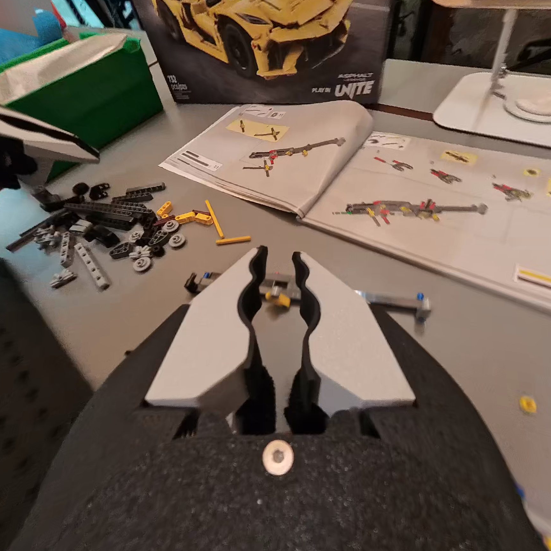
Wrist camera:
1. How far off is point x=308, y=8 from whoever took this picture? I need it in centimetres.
34.1 cm
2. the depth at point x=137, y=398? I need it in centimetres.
6.4 cm
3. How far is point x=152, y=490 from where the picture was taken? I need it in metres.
0.045 m
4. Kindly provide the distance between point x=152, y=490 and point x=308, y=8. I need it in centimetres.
49.1 cm
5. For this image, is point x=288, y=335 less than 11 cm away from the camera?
no
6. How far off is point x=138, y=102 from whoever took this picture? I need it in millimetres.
472 mm
